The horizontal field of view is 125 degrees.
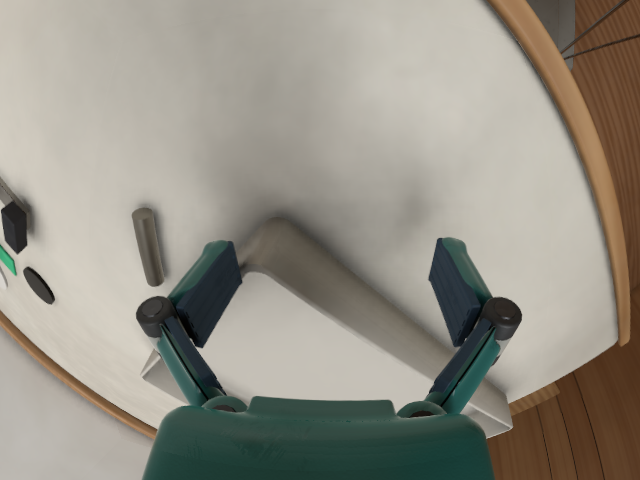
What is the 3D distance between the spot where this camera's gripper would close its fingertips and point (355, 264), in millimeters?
59

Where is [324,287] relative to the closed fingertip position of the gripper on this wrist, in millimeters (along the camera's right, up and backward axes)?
(-3, -18, -24)

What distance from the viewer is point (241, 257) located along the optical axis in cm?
16.1

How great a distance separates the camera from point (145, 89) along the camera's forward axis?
0.14 meters

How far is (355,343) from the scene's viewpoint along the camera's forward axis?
0.24m

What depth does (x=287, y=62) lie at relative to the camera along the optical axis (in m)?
0.13

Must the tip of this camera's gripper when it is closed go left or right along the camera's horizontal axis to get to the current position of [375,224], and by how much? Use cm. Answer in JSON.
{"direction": "right", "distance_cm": 2.8}

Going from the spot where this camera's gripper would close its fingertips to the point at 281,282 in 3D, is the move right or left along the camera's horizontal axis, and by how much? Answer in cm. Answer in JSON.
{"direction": "left", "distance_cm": 2.4}

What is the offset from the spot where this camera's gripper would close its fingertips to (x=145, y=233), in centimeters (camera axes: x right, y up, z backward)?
(-12.8, 1.3, -4.6)

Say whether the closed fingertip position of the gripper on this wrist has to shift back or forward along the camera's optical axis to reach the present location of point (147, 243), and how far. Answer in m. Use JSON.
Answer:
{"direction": "forward", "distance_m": 0.052}

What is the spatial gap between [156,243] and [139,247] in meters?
0.01

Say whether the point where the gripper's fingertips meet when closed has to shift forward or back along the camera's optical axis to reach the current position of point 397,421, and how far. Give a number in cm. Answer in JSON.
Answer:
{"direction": "back", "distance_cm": 8.6}

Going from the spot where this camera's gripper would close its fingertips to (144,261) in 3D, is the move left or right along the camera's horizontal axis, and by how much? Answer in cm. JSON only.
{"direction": "left", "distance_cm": 13.9}

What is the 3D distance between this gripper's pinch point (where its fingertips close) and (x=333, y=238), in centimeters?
4.7

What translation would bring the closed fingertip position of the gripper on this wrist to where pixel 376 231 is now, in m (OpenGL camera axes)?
(0.029, 0.014, -0.040)

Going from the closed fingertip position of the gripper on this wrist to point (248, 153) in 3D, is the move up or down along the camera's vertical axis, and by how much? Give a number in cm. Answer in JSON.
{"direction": "up", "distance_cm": 5.7}

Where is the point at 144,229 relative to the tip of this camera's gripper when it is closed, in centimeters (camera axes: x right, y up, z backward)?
(-12.8, 1.6, -4.4)

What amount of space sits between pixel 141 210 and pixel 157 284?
0.213 ft

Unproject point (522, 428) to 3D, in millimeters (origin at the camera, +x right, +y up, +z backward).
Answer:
(1173, -1092, -1169)

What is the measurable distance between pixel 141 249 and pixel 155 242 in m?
0.01
